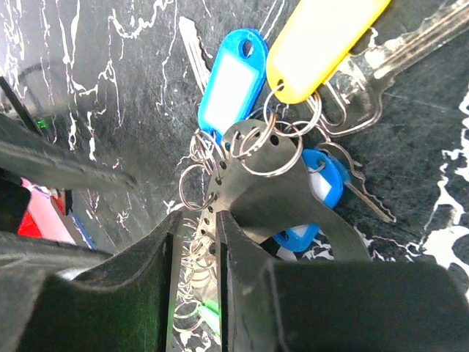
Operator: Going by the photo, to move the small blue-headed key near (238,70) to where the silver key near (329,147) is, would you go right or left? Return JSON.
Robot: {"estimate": "right"}
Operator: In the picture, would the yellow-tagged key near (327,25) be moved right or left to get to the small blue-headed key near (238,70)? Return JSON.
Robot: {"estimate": "left"}
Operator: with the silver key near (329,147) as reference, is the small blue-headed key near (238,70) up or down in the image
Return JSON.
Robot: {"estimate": "up"}
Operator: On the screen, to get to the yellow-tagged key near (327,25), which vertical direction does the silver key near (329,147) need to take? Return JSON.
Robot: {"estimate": "up"}
